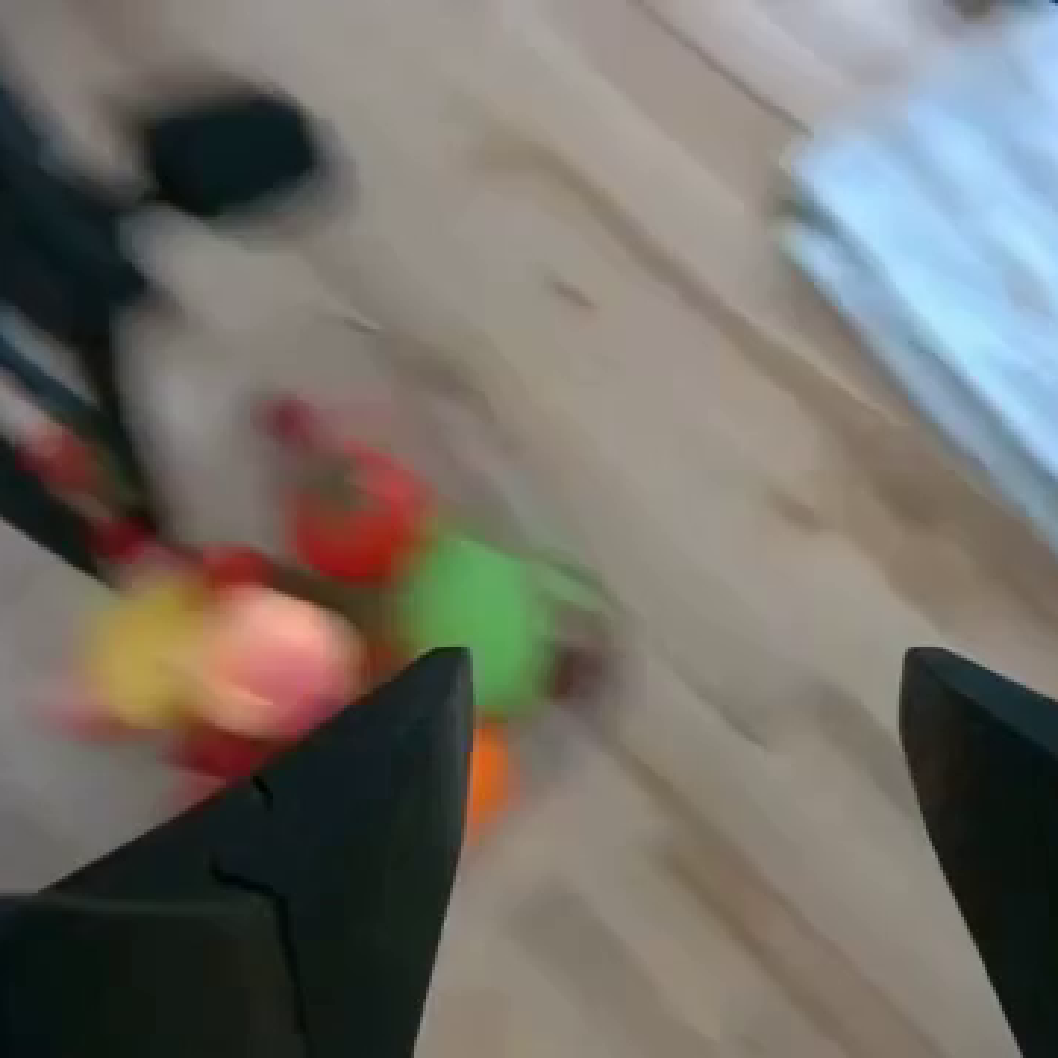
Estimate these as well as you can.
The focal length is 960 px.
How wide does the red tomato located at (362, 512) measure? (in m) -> about 0.044 metres
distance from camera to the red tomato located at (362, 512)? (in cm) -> about 35.3 centimetres
